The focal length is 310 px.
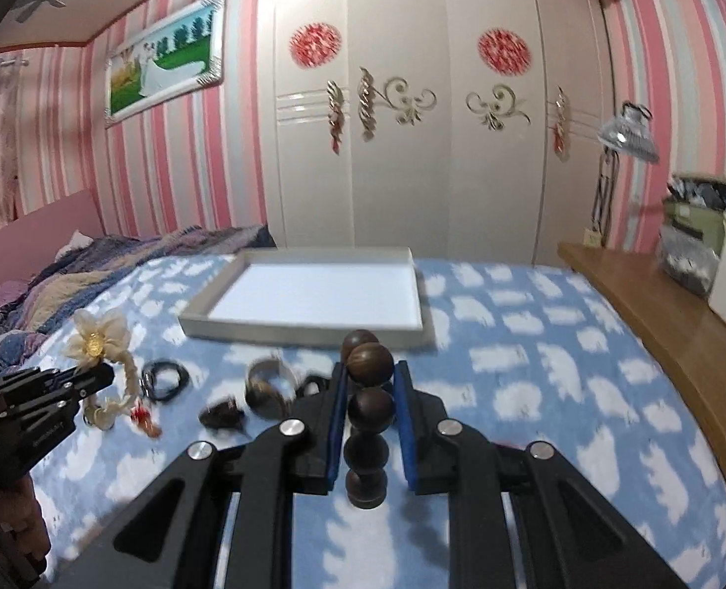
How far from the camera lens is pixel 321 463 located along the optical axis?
6.6 centimetres

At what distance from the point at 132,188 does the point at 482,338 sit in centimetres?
278.4

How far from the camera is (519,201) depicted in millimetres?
1109

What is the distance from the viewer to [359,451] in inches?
4.38

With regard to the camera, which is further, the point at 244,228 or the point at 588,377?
the point at 244,228

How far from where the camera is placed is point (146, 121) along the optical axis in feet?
5.372

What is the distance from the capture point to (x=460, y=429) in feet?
0.235

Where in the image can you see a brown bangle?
(269, 386)

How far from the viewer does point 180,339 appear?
37.7 cm

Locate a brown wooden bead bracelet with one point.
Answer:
(368, 411)

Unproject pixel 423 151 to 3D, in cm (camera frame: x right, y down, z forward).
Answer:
(23.6, -56.4, 109.2)

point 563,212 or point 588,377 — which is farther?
point 563,212

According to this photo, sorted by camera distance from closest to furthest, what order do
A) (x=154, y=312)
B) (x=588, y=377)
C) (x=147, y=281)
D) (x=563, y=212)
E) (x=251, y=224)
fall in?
(x=588, y=377) < (x=154, y=312) < (x=147, y=281) < (x=563, y=212) < (x=251, y=224)

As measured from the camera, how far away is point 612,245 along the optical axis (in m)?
1.062

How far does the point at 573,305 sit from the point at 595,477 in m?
0.312

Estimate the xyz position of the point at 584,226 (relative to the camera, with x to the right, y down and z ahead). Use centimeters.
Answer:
(100.5, -30.6, 109.5)

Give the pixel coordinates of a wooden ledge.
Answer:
(666,327)

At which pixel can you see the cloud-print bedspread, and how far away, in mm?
(542,361), 317 mm

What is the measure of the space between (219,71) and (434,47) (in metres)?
1.437

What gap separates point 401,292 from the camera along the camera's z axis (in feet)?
1.571

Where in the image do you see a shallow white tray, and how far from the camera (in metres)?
(249, 327), 0.357 metres

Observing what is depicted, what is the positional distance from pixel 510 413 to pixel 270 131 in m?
1.298

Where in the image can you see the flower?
(95, 342)
